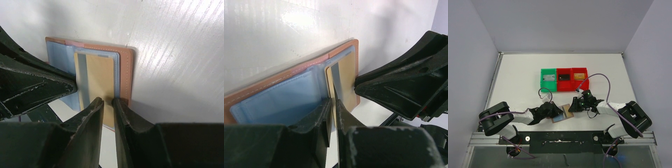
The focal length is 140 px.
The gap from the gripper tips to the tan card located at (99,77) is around 1 inch.
